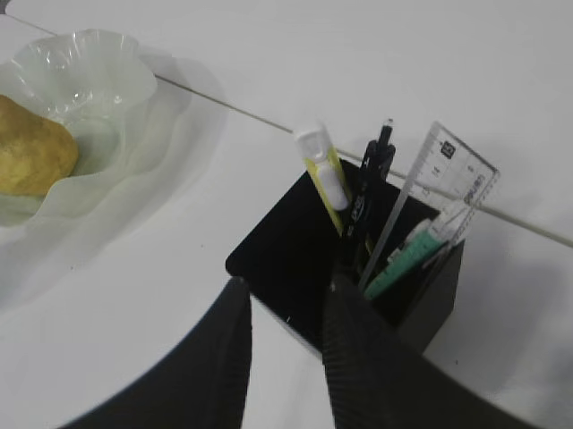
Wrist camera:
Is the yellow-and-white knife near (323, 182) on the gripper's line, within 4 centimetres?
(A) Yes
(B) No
A
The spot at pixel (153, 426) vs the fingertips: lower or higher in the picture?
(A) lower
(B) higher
A
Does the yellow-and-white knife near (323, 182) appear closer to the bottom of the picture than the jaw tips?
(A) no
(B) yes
A
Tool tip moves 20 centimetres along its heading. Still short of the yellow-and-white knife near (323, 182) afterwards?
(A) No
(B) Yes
A
